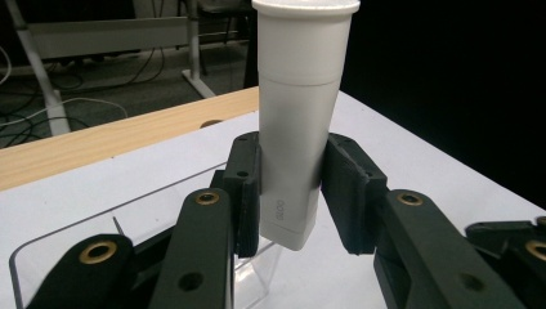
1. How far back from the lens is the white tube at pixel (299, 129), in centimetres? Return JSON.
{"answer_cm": 8.8}
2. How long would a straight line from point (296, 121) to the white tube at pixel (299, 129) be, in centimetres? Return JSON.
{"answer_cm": 0.3}
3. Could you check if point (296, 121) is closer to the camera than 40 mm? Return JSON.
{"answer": false}
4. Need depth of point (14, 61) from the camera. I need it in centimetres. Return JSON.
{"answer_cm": 148.2}
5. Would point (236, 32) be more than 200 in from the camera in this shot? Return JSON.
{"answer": false}
